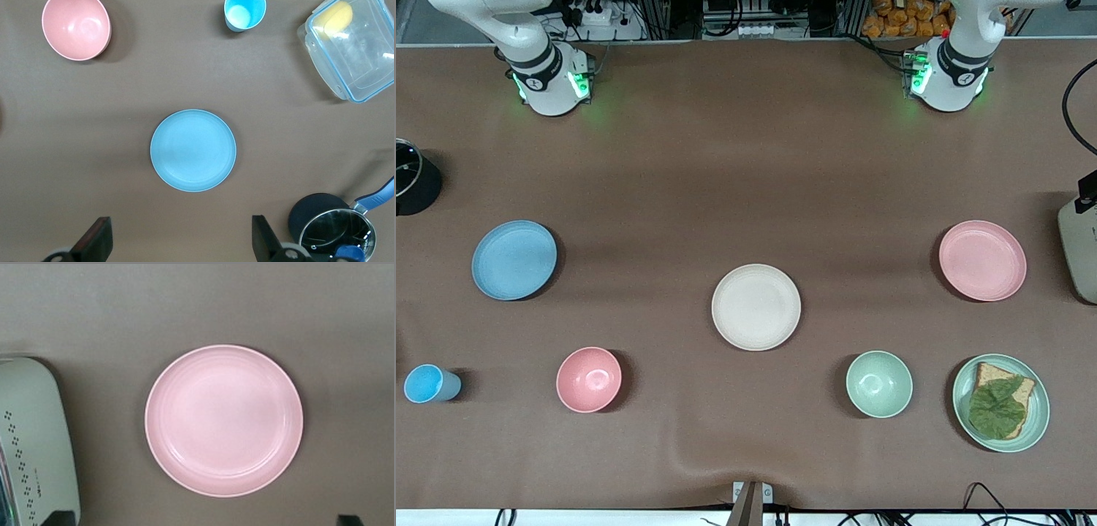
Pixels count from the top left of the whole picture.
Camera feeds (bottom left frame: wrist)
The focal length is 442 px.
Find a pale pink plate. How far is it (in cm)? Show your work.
Pixel: (224, 422)
Endpoints: (144, 420), (303, 420)
Span in pixels = 303 − 144 = 159 px
True span ≈ 20.0 cm
Depth = focal length × true span ÷ span in pixels = 442 × 20.0 ÷ 159 = 55.6 cm
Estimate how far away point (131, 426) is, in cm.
57.6
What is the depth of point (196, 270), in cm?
54.3
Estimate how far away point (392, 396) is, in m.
0.569
